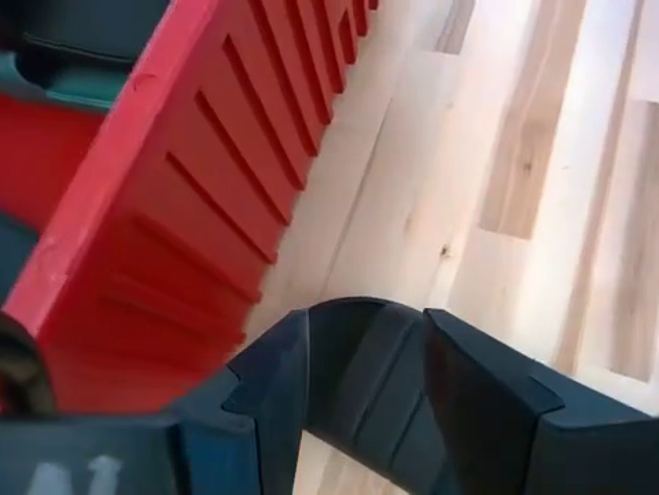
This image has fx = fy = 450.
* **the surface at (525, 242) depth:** 320 mm
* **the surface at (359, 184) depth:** 355 mm
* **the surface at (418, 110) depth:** 369 mm
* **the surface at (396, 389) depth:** 247 mm
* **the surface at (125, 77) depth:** 387 mm
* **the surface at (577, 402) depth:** 62 mm
